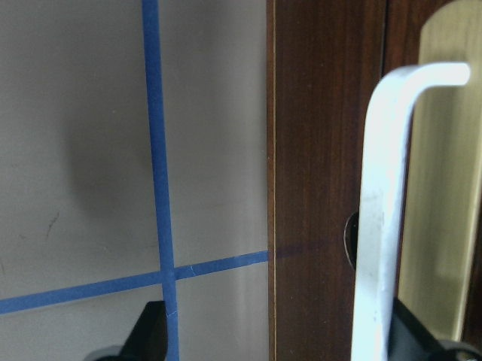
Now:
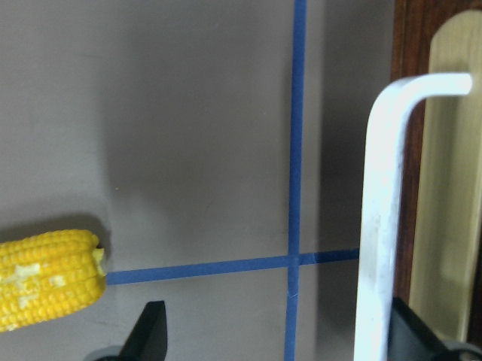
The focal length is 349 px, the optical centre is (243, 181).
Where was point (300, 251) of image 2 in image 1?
[176, 265]
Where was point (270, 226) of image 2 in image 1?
[135, 240]
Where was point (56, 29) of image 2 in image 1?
out of view
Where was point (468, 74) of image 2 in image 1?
moved
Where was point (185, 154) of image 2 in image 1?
[10, 164]
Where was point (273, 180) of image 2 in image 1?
[133, 188]
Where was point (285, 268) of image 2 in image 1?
[159, 285]
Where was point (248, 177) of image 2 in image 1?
[100, 187]
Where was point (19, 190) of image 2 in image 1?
out of view
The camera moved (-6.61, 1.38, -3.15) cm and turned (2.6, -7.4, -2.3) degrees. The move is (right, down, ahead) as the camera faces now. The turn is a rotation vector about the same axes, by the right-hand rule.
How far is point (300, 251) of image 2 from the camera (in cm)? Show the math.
Match in image 1: (176, 265)
Lens distortion: small
With the camera's turn undone = (176, 265) rotated by (-2.6, 7.4, 2.3) degrees = (218, 279)
Parallax in x = 218 - 300 = -82 px
Pixels from centre = 218 - 243 = -25 px
Depth = (focal length × move right - pixels from centre × move ahead) / parallax = (349 × (-6.61) - (-25) × (-3.15)) / (-82) = (-2306.89 - 78.75) / (-82) = -2385.64 / (-82) = 29.1 cm
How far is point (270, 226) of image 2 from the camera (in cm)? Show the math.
Match in image 1: (135, 240)
Lens distortion: small
With the camera's turn undone = (135, 240) rotated by (-2.6, 7.4, 2.3) degrees = (180, 251)
Parallax in x = 180 - 270 = -90 px
Pixels from centre = 180 - 243 = -63 px
Depth = (focal length × move right - pixels from centre × move ahead) / parallax = (349 × (-6.61) - (-63) × (-3.15)) / (-90) = (-2306.89 - 198.45) / (-90) = -2505.34 / (-90) = 27.8 cm
